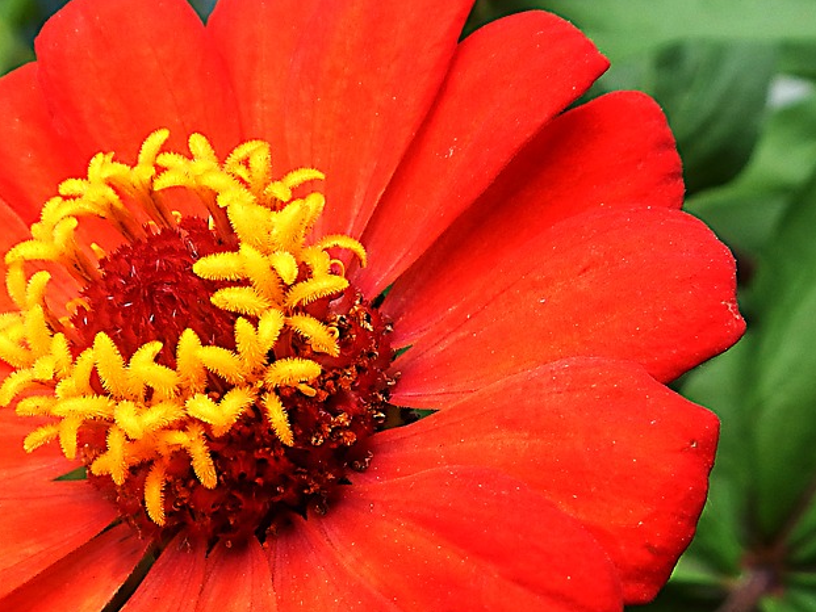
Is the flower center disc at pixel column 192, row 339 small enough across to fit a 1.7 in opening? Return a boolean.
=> true
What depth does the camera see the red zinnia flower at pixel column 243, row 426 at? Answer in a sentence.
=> It's about 5 in away.
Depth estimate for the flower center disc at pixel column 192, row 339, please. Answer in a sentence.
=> I'd say 5 in.
